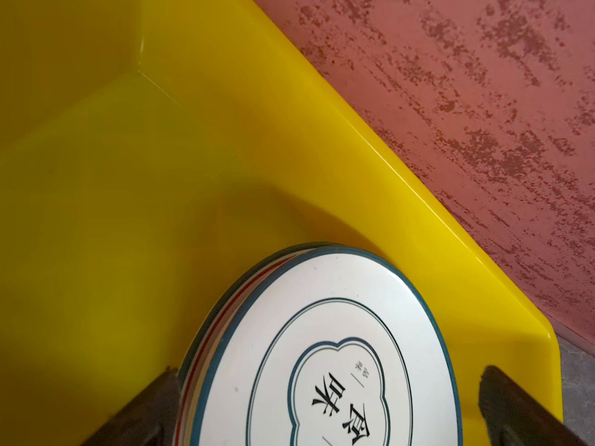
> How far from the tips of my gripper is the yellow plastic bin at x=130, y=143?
Around 179 millimetres.
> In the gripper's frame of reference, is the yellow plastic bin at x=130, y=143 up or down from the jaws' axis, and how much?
39 millimetres up.
